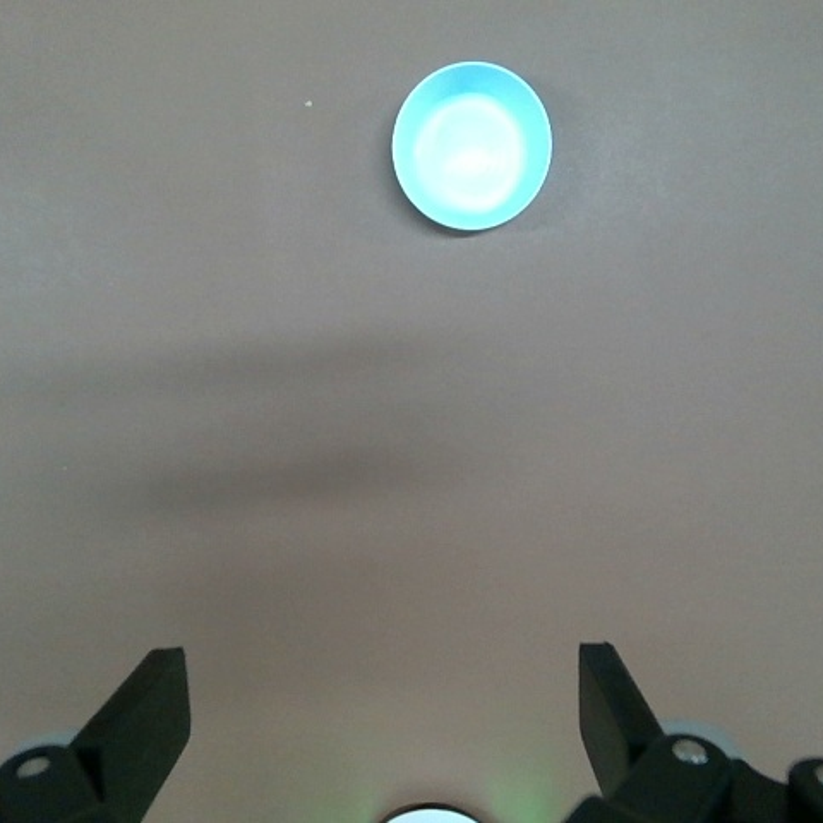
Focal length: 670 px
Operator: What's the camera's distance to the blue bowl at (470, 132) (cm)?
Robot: 53.6 cm
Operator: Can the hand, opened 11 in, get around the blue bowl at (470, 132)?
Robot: yes
